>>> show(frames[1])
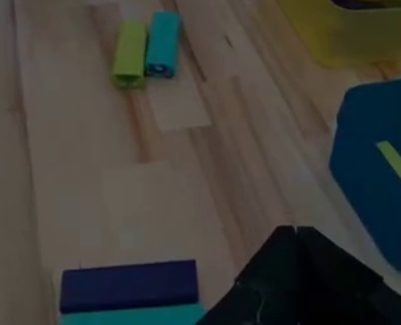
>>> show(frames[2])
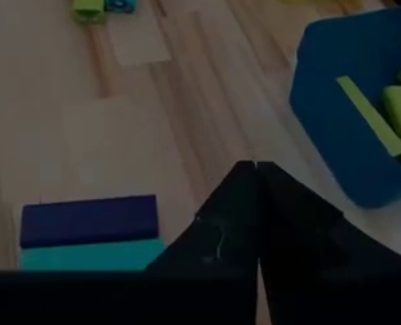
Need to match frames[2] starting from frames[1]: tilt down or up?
Down
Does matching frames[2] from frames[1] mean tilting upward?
No
